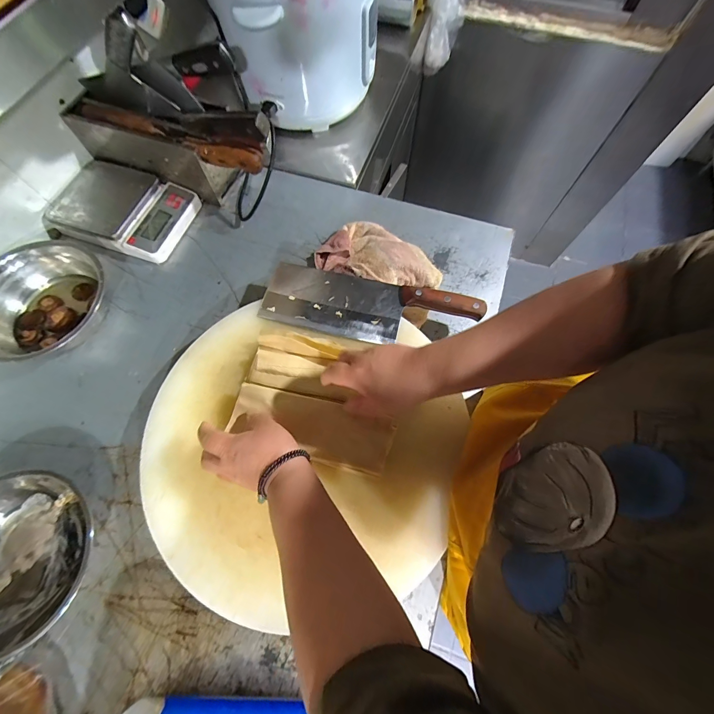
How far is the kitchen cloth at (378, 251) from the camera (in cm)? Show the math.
Endpoints: (316, 250), (442, 277)
Actual size ~ 21.9 cm
Size in pixels = sqrt((442 - 316)**2 + (277 - 250)**2) = 129 px
Focal length ~ 320 px
Depth = focal length * actual size / size in pixels = 320 * 21.9 / 129 = 54.3 cm
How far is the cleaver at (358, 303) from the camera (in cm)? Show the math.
Endpoints: (268, 284), (479, 321)
Actual size ~ 31.7 cm
Size in pixels = sqrt((479 - 268)**2 + (321 - 284)**2) = 214 px
Depth = focal length * actual size / size in pixels = 320 * 31.7 / 214 = 47.4 cm
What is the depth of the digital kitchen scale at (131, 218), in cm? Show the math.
Endpoints: (58, 194), (189, 226)
Actual size ~ 24.6 cm
Size in pixels = sqrt((189 - 58)**2 + (226 - 194)**2) = 135 px
Depth = focal length * actual size / size in pixels = 320 * 24.6 / 135 = 58.3 cm
